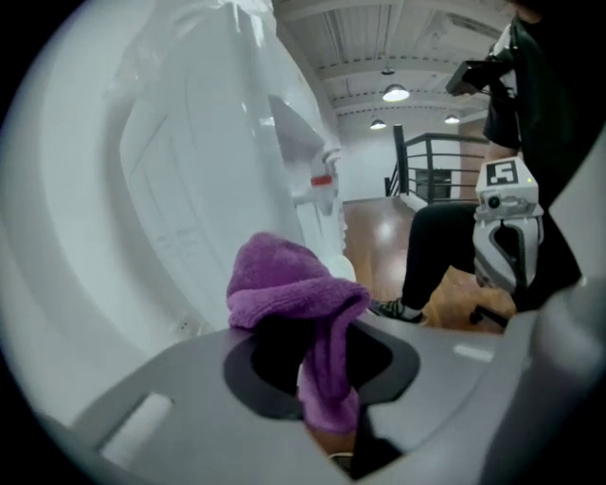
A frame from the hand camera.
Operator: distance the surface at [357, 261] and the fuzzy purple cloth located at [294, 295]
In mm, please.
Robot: 1029 mm
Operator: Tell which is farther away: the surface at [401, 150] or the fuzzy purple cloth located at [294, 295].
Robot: The surface at [401, 150]
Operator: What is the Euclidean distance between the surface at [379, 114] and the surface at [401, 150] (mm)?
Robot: 2751 mm
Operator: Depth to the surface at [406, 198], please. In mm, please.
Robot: 2000 mm
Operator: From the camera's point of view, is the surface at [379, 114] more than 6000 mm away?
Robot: No
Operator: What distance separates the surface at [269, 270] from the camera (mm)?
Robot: 86 mm
